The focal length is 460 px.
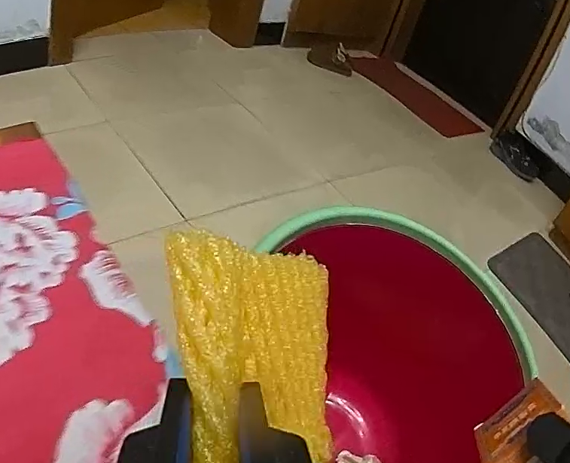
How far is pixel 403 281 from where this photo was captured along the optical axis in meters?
0.407

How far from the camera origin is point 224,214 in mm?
1174

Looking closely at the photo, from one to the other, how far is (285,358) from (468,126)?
2.396 m

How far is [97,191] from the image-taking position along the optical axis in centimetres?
110.3

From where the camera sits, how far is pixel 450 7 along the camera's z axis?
232.5 centimetres

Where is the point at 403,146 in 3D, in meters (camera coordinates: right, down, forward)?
(0.474, -0.340, 1.784)

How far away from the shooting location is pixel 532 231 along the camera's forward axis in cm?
164.2

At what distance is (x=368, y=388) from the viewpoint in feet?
1.645

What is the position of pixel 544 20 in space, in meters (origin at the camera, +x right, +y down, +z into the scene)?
(1.347, -1.087, 1.919)

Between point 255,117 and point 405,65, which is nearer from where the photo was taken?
point 255,117

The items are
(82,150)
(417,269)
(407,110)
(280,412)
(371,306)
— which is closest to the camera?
(280,412)

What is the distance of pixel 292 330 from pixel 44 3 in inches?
67.16

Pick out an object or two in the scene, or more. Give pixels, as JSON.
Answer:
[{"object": "yellow foam fruit net", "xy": [248, 320]}]

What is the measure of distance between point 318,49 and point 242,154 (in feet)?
3.604

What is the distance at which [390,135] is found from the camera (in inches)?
71.23

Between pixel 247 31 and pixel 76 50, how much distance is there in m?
0.803

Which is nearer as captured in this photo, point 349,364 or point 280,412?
point 280,412

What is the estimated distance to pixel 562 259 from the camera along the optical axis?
5.141 feet
